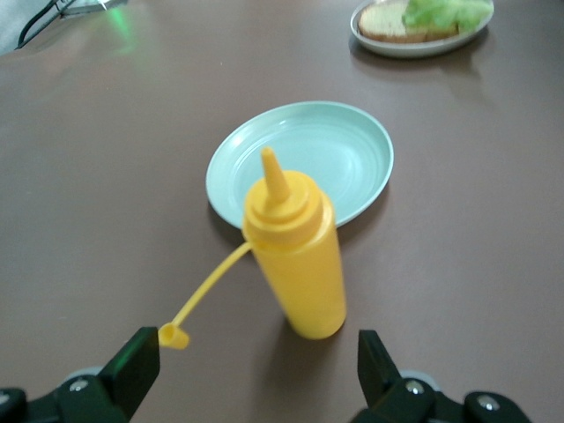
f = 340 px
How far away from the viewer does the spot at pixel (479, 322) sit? 250 mm.
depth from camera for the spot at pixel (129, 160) 469 mm.
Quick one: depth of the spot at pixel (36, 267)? 380 mm.
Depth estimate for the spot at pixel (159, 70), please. 623 mm.
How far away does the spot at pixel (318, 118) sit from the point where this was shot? 414 mm.
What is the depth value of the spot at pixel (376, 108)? 429 mm.
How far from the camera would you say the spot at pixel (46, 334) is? 322 mm.
